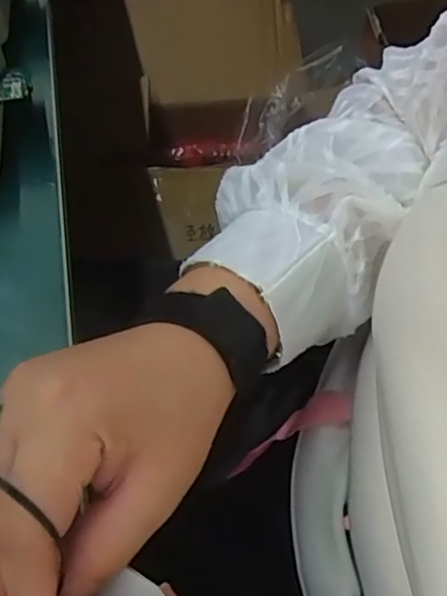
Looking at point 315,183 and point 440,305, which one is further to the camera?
point 315,183

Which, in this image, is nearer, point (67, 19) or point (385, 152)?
point (385, 152)

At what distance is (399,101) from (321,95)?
493 millimetres

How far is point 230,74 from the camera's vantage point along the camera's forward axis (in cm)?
101.5

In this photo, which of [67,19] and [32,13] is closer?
[32,13]

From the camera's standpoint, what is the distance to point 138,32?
0.914m

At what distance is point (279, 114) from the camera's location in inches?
31.95

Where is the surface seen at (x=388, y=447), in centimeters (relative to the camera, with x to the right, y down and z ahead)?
(7.1, 6.4, 27.6)

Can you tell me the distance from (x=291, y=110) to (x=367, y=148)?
48.8cm

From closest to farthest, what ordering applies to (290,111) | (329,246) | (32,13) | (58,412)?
1. (58,412)
2. (329,246)
3. (32,13)
4. (290,111)

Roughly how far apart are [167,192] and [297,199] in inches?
17.21

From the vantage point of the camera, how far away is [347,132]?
330 mm

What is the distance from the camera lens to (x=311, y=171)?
31.1 centimetres

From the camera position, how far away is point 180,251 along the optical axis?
0.759 meters

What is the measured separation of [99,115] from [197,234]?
33.7 cm

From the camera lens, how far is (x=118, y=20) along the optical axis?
882 mm

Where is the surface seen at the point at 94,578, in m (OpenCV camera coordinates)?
(-0.045, 0.097, 0.216)

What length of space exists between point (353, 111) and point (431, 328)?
0.509 ft

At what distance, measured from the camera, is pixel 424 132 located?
0.315m

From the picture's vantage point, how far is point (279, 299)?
27.8cm

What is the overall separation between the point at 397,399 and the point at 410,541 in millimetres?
60

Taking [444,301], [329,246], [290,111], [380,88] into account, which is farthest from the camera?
[290,111]

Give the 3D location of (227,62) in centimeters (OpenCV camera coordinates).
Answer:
(0.7, -39.5, 99.6)
